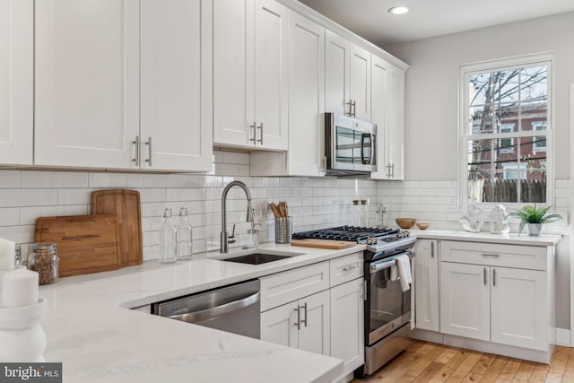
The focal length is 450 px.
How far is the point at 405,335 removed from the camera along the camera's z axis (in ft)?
11.8

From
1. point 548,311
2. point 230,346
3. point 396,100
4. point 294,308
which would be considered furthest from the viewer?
point 396,100

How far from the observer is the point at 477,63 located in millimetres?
4211

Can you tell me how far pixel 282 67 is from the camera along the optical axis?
113 inches

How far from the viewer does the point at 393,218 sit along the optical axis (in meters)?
4.62

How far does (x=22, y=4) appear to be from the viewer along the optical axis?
1.58 metres

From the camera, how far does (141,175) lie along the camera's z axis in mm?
2387

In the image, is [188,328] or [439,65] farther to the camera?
[439,65]

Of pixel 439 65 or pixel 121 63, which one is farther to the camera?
pixel 439 65

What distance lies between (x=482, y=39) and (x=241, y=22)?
2.65 metres

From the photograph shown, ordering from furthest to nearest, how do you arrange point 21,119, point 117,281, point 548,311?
point 548,311 > point 117,281 > point 21,119

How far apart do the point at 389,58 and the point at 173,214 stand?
2.65 metres

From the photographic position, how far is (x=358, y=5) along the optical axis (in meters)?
3.65

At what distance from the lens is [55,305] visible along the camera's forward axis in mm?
1445

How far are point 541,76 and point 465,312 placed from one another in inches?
84.6

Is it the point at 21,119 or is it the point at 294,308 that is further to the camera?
the point at 294,308

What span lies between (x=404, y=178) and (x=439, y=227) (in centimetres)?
59

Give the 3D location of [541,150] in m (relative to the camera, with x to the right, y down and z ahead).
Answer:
(2.20, -0.36, 3.92)

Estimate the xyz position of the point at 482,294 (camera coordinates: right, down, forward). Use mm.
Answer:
(1544, 812, 3568)

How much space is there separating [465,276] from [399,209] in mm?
1107

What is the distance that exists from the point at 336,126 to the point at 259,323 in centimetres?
166

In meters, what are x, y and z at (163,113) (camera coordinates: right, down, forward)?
(-0.57, -0.36, 2.10)

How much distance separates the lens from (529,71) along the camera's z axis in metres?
4.02
